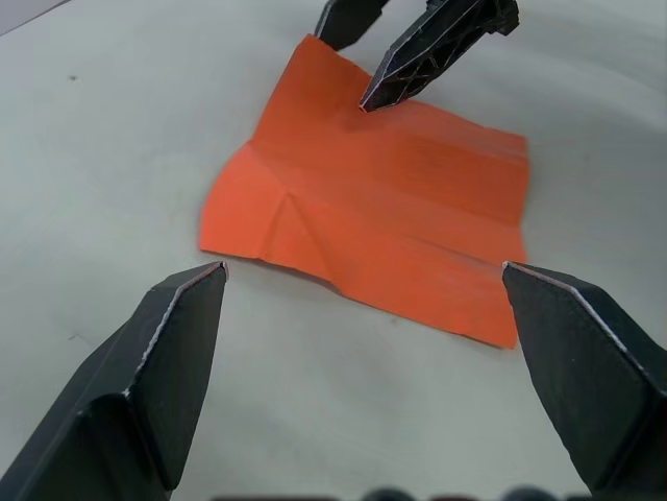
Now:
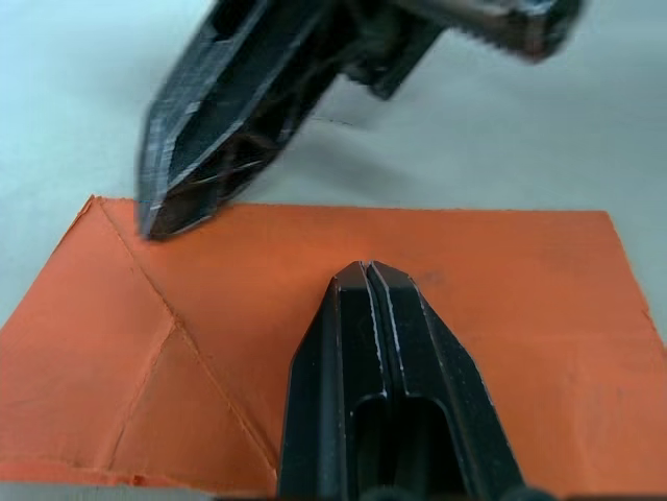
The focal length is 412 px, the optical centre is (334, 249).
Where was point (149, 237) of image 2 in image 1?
moved
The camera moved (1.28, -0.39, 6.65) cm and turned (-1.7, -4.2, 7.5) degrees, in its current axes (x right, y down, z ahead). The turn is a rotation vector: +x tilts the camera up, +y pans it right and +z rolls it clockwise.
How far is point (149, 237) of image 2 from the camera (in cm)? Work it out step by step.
In image 1: it moved, so can't triangulate
Estimated depth ≈ 10.1 cm
